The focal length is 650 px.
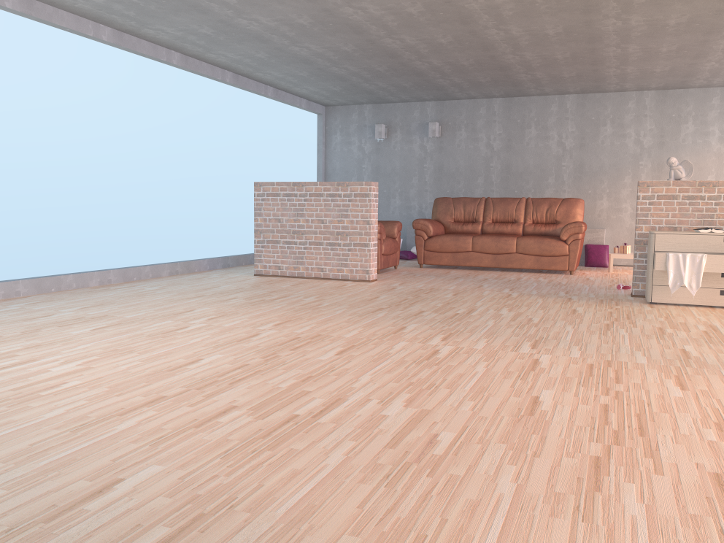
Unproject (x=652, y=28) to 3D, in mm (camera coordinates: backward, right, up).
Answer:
(-6002, 2693, 2252)

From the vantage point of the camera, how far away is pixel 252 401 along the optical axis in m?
2.57

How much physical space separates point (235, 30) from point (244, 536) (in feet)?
18.6

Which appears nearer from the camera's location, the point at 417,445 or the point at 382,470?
the point at 382,470

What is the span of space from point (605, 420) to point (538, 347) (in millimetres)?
1297

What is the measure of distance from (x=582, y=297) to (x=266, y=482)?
4643mm

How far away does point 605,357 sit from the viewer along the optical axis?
3.43 meters

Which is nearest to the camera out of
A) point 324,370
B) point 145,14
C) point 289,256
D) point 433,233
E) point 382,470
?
point 382,470

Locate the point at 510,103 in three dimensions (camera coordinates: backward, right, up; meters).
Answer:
(-9.71, 2.23, 2.52)

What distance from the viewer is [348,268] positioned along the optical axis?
6.93m

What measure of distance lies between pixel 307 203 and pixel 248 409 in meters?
4.75

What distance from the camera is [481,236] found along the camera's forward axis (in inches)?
328

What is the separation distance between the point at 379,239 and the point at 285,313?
10.3 feet

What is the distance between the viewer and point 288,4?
545 centimetres

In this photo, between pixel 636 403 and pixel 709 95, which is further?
pixel 709 95

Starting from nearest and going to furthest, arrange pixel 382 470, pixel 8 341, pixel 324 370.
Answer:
pixel 382 470, pixel 324 370, pixel 8 341

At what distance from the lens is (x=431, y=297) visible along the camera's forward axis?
5716 millimetres

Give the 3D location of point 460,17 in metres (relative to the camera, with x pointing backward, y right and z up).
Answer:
(-5.73, 0.88, 2.25)

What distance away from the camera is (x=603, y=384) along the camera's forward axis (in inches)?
114

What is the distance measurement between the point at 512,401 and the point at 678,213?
396 centimetres

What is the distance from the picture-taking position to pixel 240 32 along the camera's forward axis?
6335mm

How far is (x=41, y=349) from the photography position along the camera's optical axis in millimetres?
3434

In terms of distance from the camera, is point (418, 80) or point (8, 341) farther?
point (418, 80)
